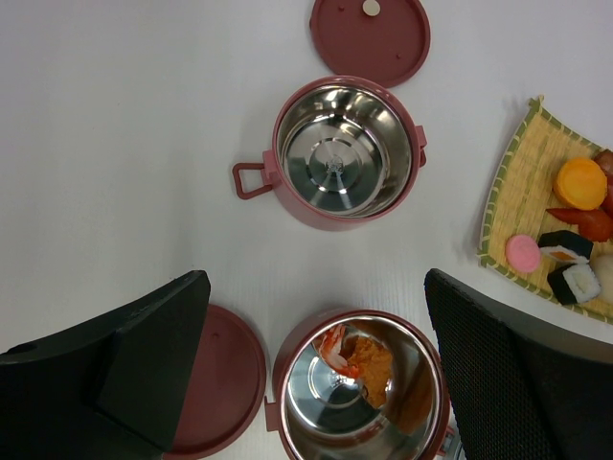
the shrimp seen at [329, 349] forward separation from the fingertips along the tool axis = 6 cm.
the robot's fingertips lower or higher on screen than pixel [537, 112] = Lower.
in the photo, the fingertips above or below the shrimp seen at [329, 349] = Above.
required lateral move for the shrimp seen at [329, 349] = Right.
